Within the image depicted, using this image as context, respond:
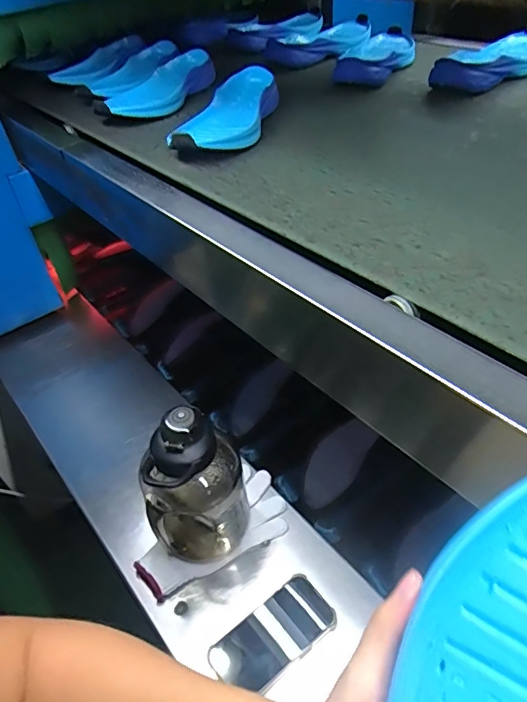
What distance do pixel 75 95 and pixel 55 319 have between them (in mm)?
425

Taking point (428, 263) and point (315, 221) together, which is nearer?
point (428, 263)

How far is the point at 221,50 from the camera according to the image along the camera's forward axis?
95.4 centimetres

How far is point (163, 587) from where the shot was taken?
0.63 metres

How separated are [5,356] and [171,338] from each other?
12.27 inches

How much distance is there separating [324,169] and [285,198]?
7.9cm

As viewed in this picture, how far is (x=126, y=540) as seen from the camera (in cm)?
67.8

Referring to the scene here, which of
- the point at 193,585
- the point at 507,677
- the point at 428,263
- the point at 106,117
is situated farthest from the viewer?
the point at 106,117

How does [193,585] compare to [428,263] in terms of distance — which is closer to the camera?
[428,263]

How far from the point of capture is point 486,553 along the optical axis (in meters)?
0.21

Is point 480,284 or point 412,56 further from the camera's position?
point 412,56

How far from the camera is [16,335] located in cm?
96.4

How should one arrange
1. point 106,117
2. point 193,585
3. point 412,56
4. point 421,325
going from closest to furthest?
1. point 421,325
2. point 193,585
3. point 106,117
4. point 412,56

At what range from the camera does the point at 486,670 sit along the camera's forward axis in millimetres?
203

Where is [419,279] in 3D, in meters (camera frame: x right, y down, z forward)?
(0.129, -0.059, 0.405)

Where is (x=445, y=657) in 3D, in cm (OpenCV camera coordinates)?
(7.8, 13.1, 20.9)

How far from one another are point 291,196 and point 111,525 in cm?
51.5

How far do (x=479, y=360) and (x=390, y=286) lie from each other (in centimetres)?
10.4

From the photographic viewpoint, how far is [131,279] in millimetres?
1193

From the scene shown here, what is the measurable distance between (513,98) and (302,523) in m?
0.69

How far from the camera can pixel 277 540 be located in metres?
0.67

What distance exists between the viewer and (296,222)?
490 millimetres

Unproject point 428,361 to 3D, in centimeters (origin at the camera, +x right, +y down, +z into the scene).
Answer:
(11.2, 0.7, 33.1)
